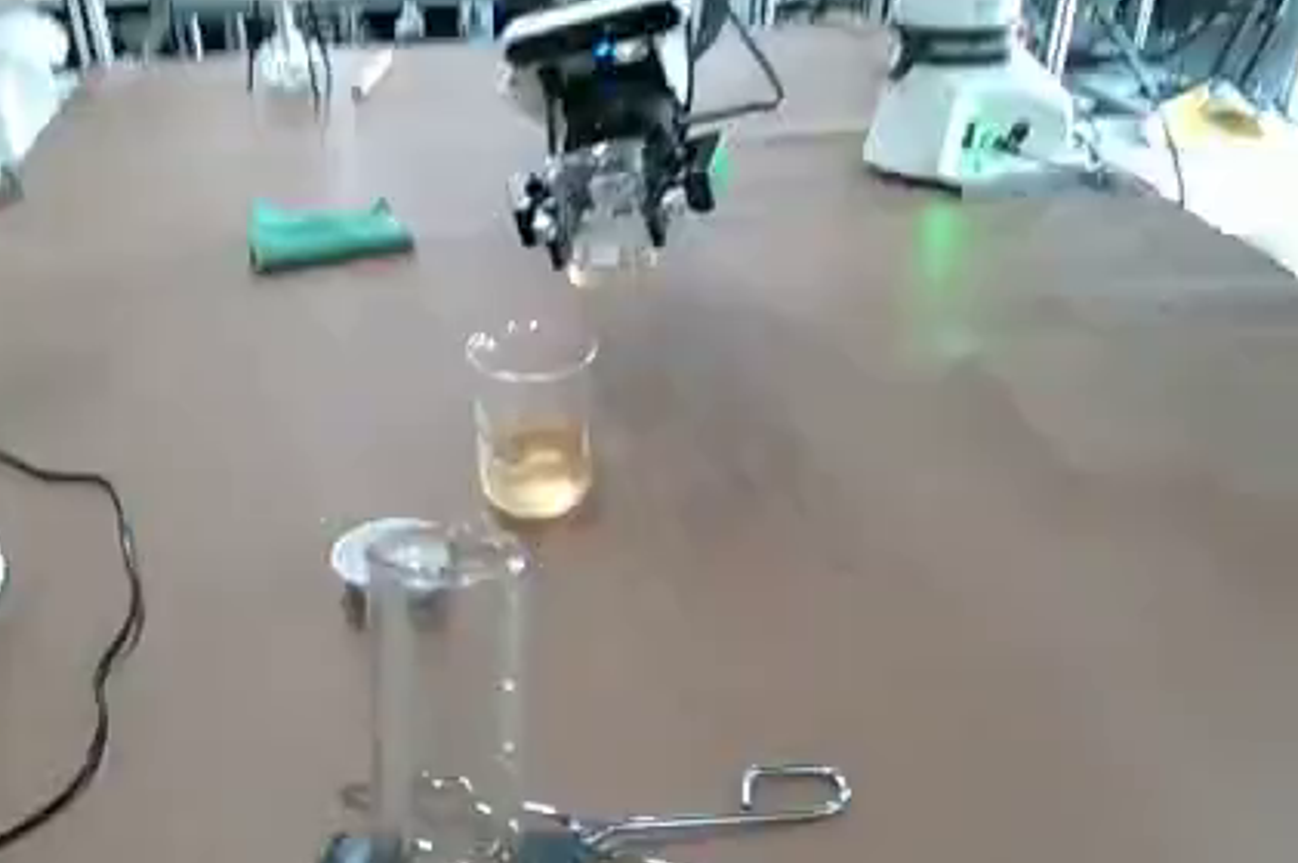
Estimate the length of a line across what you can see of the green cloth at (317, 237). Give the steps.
True span ≈ 14.7 cm
Opposite edges: (248, 239), (408, 235)
Span in pixels = √((408 − 248)² + (239 − 235)²) = 160 px
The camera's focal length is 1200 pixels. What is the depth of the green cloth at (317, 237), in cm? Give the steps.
Distance = focal length × true span / span in pixels = 1200 × 14.7 / 160 = 110.2 cm
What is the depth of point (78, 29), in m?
1.788
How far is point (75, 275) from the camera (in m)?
1.078
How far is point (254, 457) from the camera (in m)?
0.801
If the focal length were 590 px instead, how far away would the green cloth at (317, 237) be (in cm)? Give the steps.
Distance = focal length × true span / span in pixels = 590 × 14.7 / 160 = 54.2 cm
